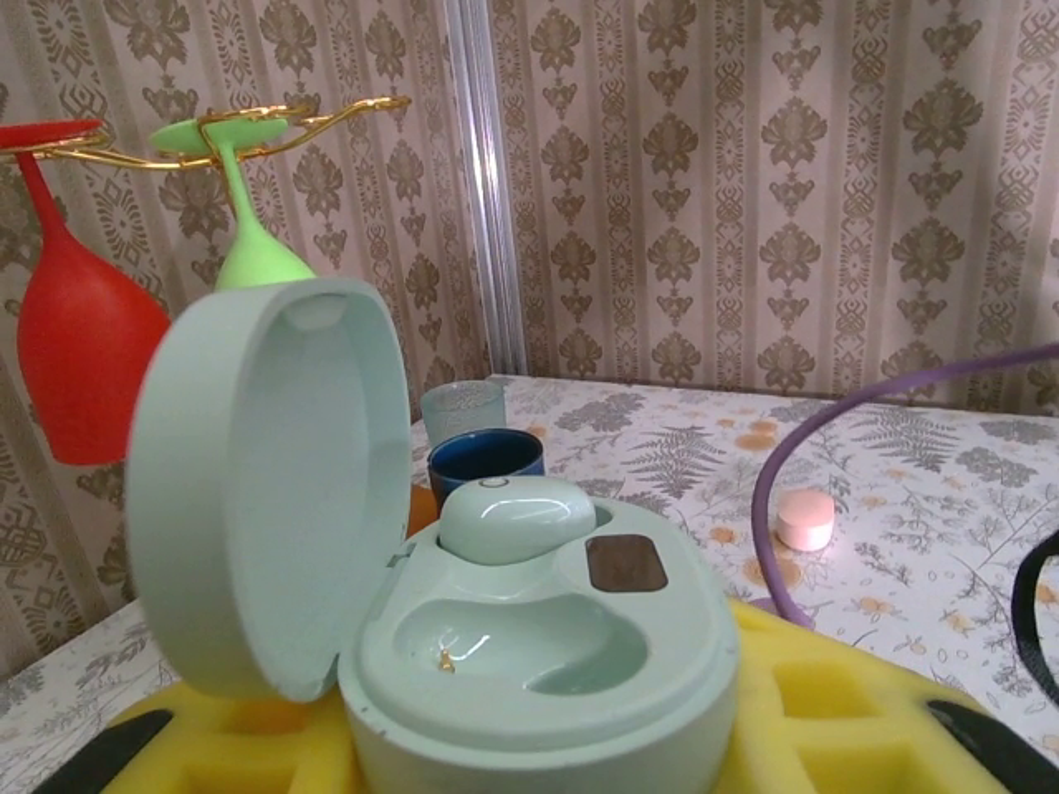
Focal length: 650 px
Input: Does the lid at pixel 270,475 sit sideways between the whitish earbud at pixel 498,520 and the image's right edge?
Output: No.
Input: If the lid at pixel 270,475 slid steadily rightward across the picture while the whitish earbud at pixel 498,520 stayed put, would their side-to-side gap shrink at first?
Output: Yes.
